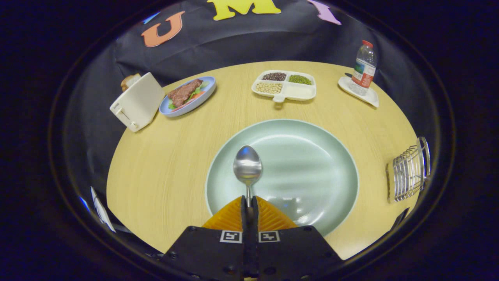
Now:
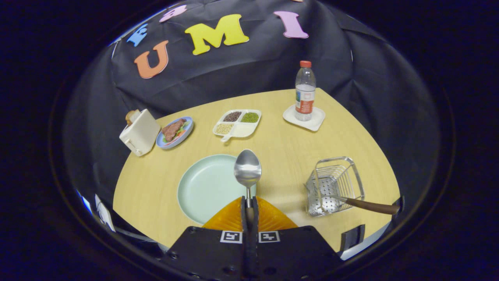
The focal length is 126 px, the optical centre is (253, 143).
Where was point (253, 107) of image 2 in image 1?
[294, 71]
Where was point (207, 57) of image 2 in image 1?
[230, 22]
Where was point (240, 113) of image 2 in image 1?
[284, 74]
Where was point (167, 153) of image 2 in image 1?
[176, 122]
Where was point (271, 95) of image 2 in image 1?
[308, 64]
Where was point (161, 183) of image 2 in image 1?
[167, 171]
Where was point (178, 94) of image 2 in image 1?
[190, 59]
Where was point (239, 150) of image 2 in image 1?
[303, 116]
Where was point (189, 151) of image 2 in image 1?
[215, 117]
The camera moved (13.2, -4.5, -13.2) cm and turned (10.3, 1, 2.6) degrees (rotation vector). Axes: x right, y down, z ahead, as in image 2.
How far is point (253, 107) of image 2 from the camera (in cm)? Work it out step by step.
Match in image 1: (294, 71)
Lens distortion: too large to triangulate
Depth: about 54.9 cm
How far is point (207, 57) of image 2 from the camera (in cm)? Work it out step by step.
Match in image 1: (230, 22)
Lens distortion: too large to triangulate
Depth: about 54.6 cm
